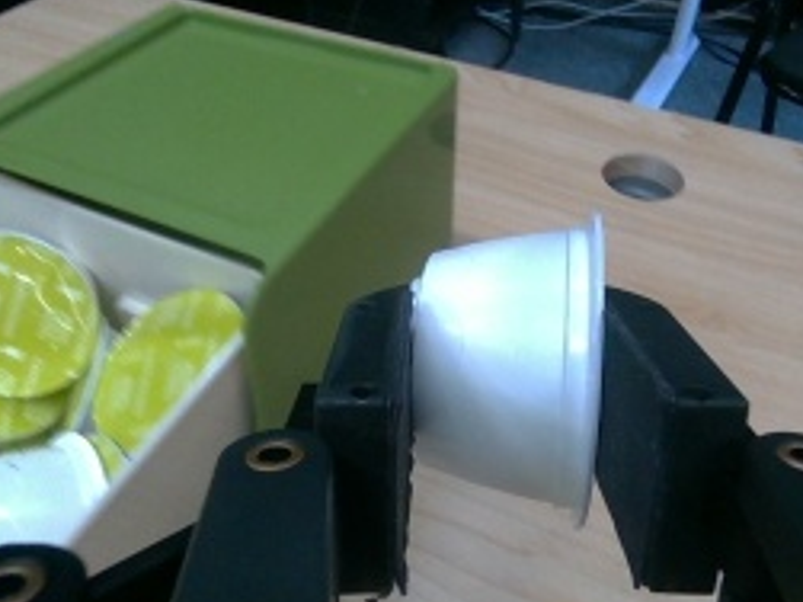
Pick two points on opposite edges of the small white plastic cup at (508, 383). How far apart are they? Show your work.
Real size ≈ 3.7 cm
Edge pixels: (508, 238), (508, 491)
Apparent size = 491 - 238 = 253 px
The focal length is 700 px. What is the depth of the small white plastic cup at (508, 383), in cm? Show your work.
Depth = focal length · real size / apparent size = 700 · 3.7 / 253 = 10.2 cm
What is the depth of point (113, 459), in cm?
18.9
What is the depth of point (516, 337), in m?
0.093
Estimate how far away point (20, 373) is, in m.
0.204
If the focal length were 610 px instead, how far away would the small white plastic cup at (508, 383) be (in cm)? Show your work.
Depth = focal length · real size / apparent size = 610 · 3.7 / 253 = 8.9 cm
